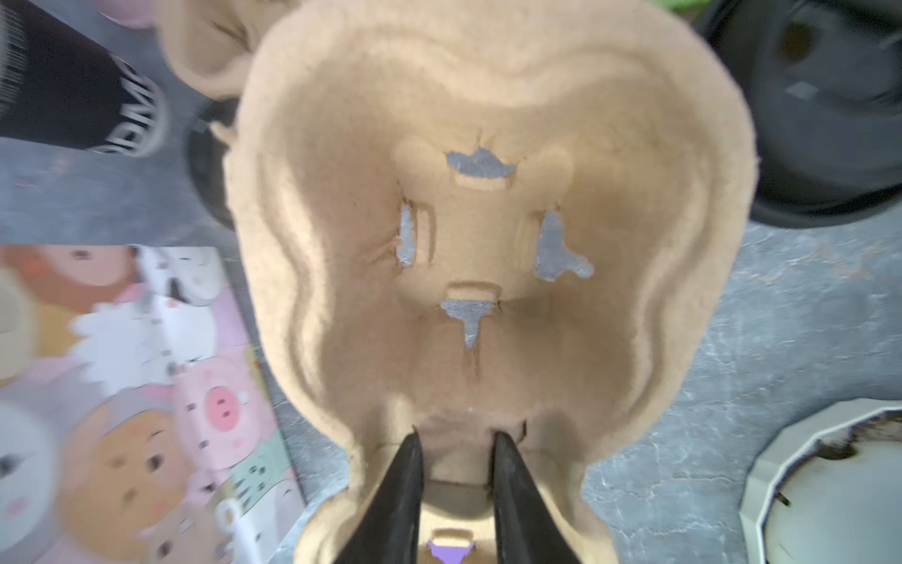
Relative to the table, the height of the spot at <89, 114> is 5.0cm.
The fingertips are 13.9cm off the table.
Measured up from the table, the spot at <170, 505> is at 8.5cm.
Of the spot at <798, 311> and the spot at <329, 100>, the spot at <798, 311> is lower.
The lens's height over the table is 23.0cm.
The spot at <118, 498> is 10.5cm above the table.
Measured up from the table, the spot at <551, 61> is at 17.1cm.
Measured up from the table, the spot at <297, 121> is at 17.2cm.
